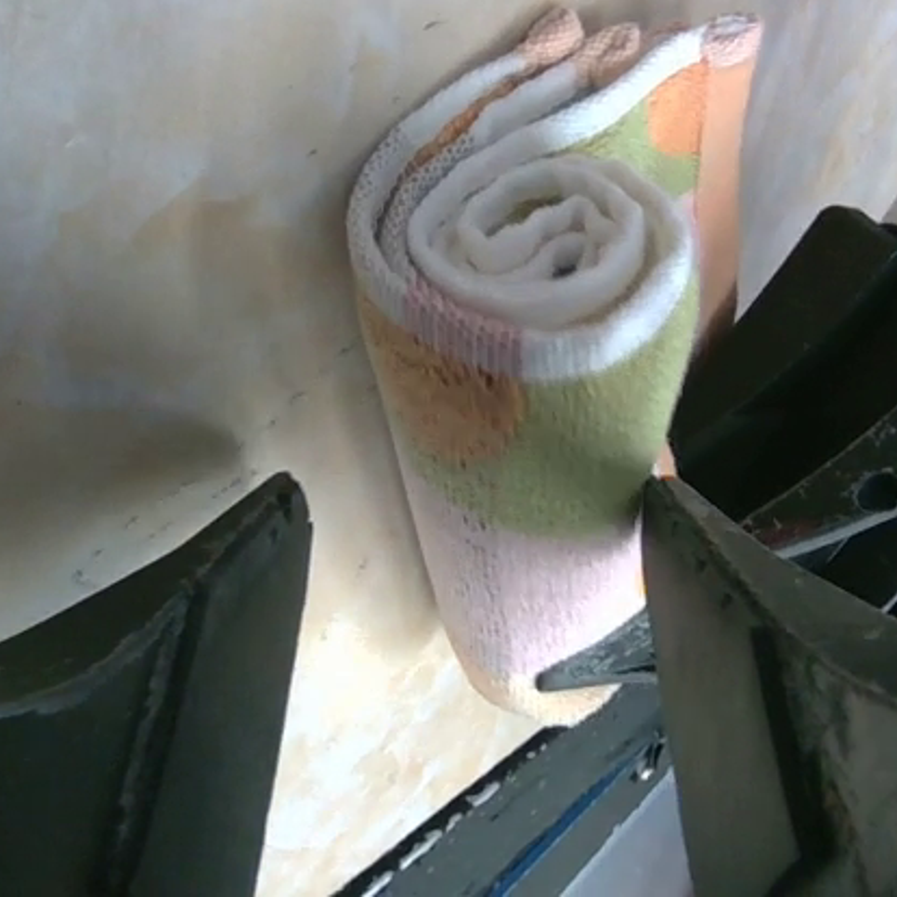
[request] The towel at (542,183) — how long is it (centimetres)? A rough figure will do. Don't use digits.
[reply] fourteen centimetres
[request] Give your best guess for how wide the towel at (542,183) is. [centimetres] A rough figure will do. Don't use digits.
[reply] five centimetres
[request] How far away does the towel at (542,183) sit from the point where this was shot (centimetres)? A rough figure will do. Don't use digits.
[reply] fifteen centimetres
